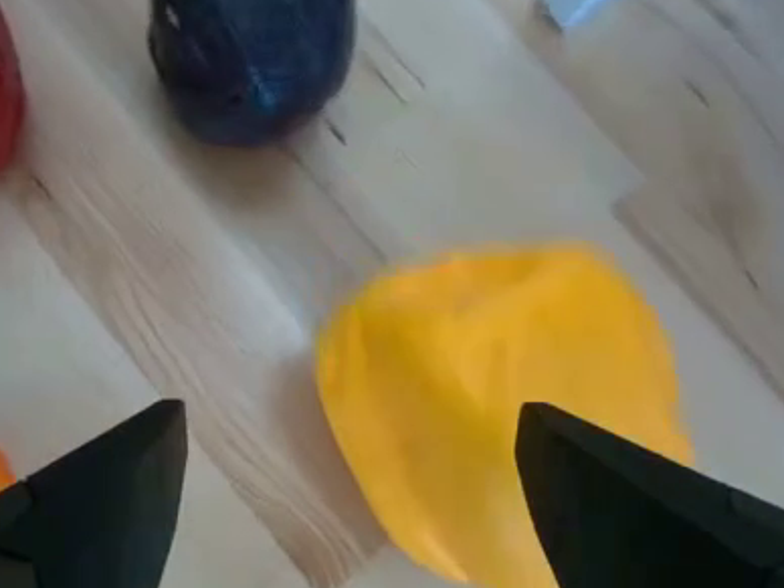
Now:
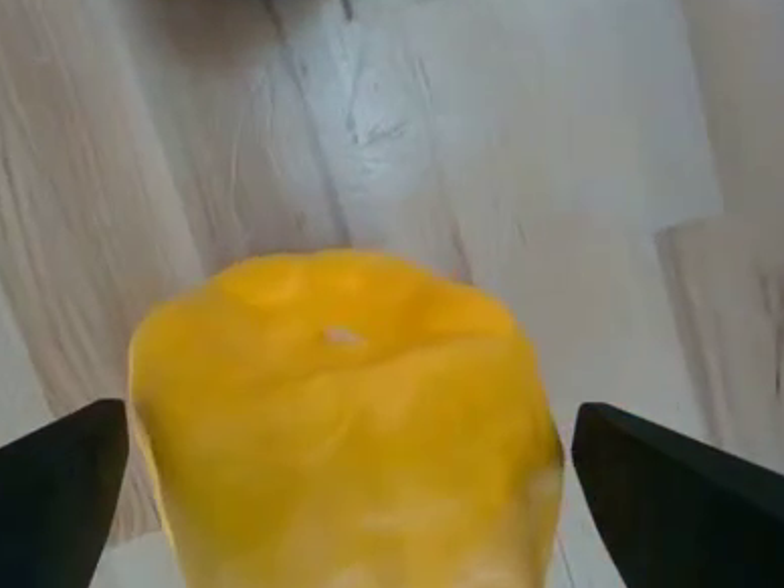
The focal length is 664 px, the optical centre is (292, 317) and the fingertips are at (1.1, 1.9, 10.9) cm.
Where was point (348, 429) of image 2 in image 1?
[510, 336]
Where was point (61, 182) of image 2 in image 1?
[191, 317]
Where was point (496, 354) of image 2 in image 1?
[576, 269]
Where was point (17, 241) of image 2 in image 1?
[174, 373]
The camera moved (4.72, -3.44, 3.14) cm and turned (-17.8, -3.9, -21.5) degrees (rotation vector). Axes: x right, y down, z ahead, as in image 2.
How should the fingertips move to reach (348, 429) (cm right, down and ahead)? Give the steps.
Match in image 1: (510, 336)
Lens distortion: small
With the camera's turn undone = (510, 336) rotated by (17.8, 3.9, 21.5) degrees = (582, 221)
Shift in x = 582 - 348 = 234 px
Pixels from centre = 582 - 292 = 290 px
Depth = (focal length · move right - pixels from centre · move ahead) / shift = (664 · 4.72 - 290 · 3.14) / 234 = (3134.08 - 910.6) / 234 = 2223.48 / 234 = 9.5 cm
Right of the camera = (x - centre x) · depth / focal length = (348 - 292) · 9.5 / 664 = 0.8 cm
Down from the camera = (y - centre y) · depth / focal length = (429 - 317) · 9.5 / 664 = 1.6 cm
From the fingertips = (right, down, depth) - fingertips = (0.8, 1.6, 9.5) - (1.1, 1.9, 10.9) = (-0.3, -0.3, -1.4) cm
Between the fingers? yes
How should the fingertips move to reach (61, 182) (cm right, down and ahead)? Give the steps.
Match in image 1: (191, 317)
Lens distortion: small
With the camera's turn undone = (191, 317) rotated by (17.8, 3.9, 21.5) degrees = (279, 78)
Shift in x = 279 - 61 = 218 px
Pixels from centre = 279 - 292 = -13 px
Depth = (focal length · move right - pixels from centre · move ahead) / shift = (664 · 4.72 - (-13) · 3.14) / 218 = (3134.08 - (-40.82)) / 218 = 3174.9 / 218 = 14.6 cm
Right of the camera = (x - centre x) · depth / focal length = (61 - 292) · 14.6 / 664 = -5.1 cm
Down from the camera = (y - centre y) · depth / focal length = (182 - 317) · 14.6 / 664 = -3.0 cm
From the fingertips = (right, down, depth) - fingertips = (-5.1, -3.0, 14.6) - (1.1, 1.9, 10.9) = (-6.2, -4.9, 3.7) cm
Between the fingers? no
